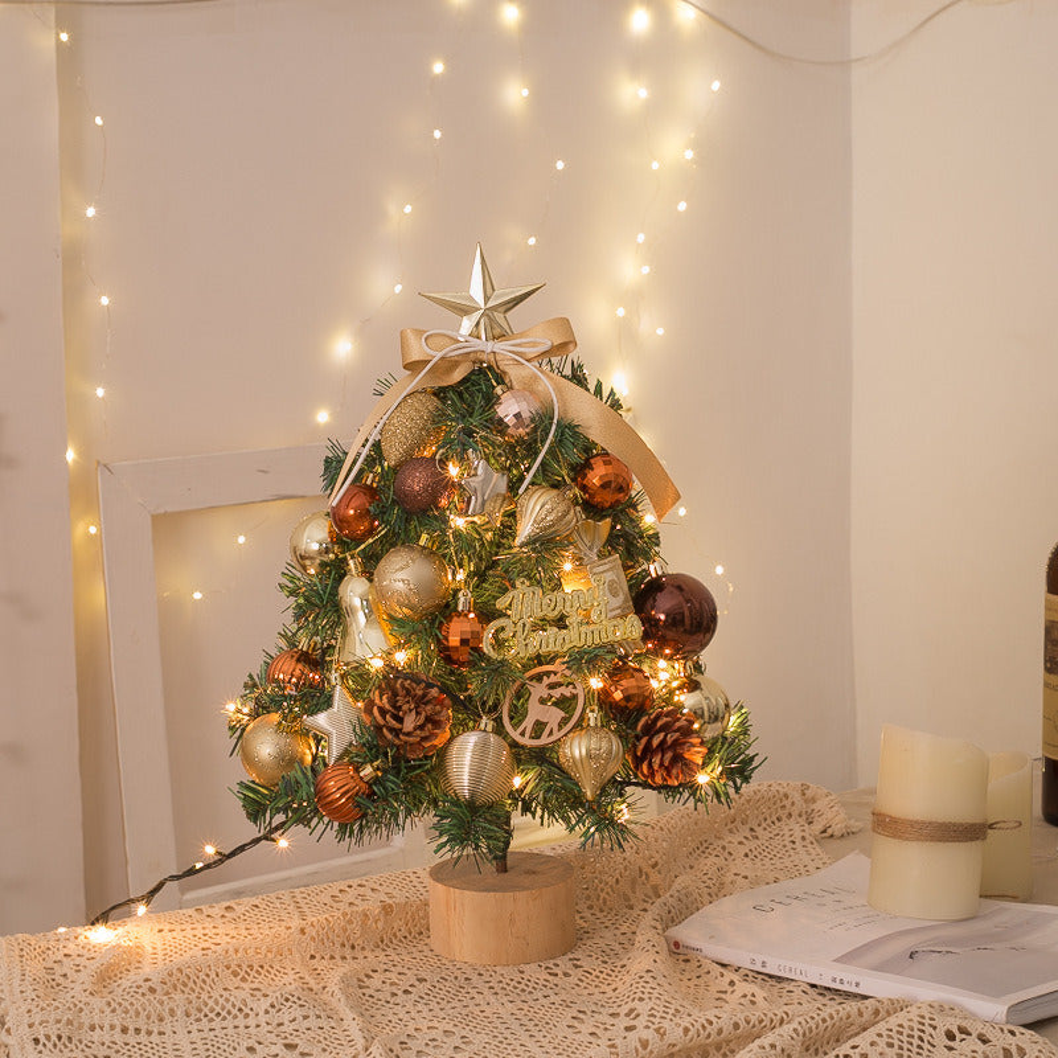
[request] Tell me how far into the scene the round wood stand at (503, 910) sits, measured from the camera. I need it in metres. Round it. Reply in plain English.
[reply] From the lens, the round wood stand at (503, 910) is about 1.2 m away.
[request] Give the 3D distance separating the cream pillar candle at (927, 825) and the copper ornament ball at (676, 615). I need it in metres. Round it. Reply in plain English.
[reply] In the real scene, the cream pillar candle at (927, 825) and the copper ornament ball at (676, 615) are separated by 0.2 m, point to point.
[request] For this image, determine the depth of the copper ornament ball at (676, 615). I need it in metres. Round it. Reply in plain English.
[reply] The estimated depth of the copper ornament ball at (676, 615) from the camera is 1.2 m.
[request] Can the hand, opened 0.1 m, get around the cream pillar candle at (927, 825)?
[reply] Yes
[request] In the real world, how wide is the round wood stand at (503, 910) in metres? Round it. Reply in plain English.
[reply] The real-world width of the round wood stand at (503, 910) is close to 0.1 m.
